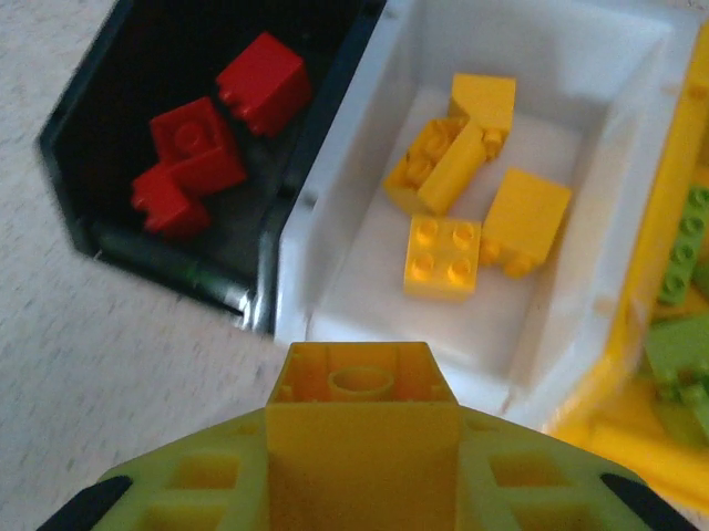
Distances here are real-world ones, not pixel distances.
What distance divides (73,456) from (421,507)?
241mm

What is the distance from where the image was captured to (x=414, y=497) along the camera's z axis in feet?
0.232

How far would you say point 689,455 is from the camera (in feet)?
0.538

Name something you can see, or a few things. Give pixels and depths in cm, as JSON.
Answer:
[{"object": "white bin", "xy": [366, 278], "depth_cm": 23.6}, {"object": "yellow-orange bin", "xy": [666, 211], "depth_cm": 15.1}, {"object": "yellow brick", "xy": [361, 431], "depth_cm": 6.8}]

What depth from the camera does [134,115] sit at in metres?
0.221

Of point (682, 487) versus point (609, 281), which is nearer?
point (609, 281)

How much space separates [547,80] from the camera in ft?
0.707

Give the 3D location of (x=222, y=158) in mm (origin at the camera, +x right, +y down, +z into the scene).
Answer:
(-69, -57, 223)

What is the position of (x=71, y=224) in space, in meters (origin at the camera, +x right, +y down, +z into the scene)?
(-0.140, -0.023, 0.212)

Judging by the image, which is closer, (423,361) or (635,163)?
(423,361)

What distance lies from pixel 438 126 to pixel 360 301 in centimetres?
10.1

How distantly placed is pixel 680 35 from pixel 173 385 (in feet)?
0.927

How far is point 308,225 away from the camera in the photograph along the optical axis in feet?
0.540

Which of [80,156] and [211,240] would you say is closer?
[80,156]

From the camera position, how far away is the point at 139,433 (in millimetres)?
234

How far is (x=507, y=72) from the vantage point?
220mm

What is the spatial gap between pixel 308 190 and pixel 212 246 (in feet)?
0.346

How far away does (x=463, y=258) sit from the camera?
0.642 feet
